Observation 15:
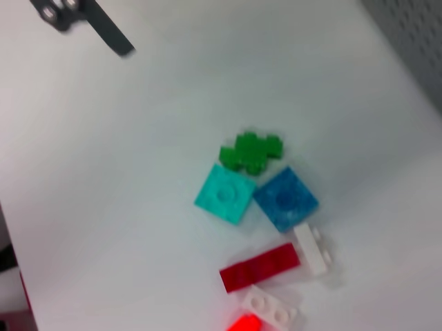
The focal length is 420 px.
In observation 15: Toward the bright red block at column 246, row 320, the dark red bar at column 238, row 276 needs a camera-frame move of 0.4 cm to the right, 2.4 cm down and 0.9 cm back.
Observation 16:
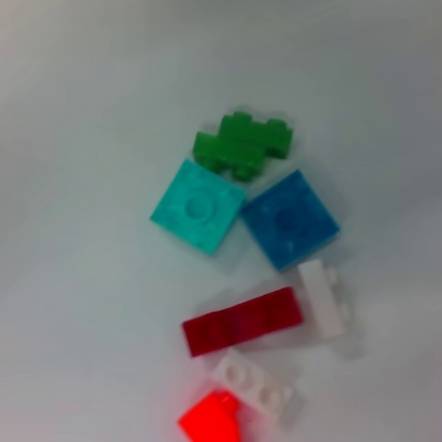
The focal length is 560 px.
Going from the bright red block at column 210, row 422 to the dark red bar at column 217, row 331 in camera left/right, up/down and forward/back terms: 0.3 cm to the right, 3.5 cm up and 1.0 cm forward.
